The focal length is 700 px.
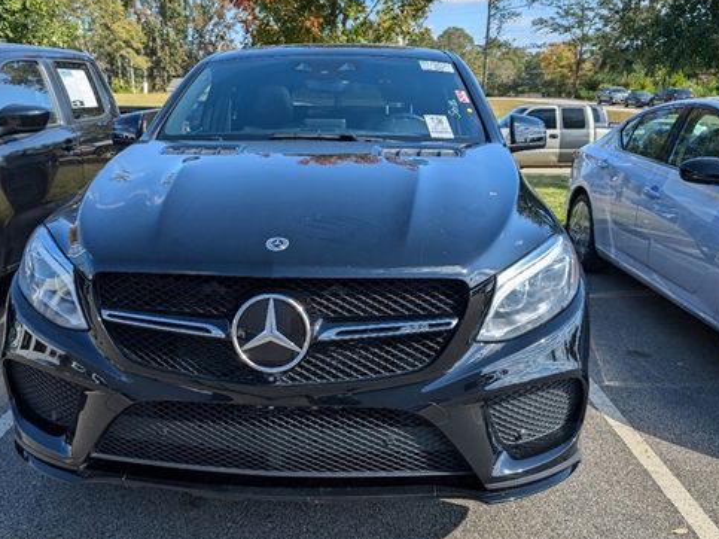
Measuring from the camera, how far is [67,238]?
2.28 meters

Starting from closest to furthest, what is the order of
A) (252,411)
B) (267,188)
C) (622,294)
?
(252,411)
(267,188)
(622,294)

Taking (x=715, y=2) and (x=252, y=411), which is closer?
(x=252, y=411)

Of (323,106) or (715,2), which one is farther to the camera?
(323,106)

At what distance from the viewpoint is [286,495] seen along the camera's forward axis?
206 centimetres

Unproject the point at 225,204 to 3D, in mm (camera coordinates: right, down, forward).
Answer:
(-449, -217, 2328)

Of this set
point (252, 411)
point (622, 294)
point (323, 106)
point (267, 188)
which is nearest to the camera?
point (252, 411)

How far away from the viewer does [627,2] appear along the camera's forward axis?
9.55 ft

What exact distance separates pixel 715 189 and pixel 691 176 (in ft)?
0.94

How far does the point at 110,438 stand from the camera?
2.09 metres

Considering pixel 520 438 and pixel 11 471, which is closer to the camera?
pixel 520 438

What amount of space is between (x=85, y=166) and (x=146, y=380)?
12.2ft

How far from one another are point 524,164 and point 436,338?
550 inches

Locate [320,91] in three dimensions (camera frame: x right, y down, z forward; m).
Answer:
(-0.20, -0.89, 3.52)

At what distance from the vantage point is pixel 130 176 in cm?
269

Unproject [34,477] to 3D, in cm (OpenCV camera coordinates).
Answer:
(-130, 83, 274)

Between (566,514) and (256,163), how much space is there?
1.79 m

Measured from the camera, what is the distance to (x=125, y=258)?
208cm

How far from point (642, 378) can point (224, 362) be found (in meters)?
2.82

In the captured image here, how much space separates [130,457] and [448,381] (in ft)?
3.24

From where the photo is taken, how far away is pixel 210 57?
4.03 metres

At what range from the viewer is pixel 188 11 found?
62912mm

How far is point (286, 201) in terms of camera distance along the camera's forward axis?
2.33m
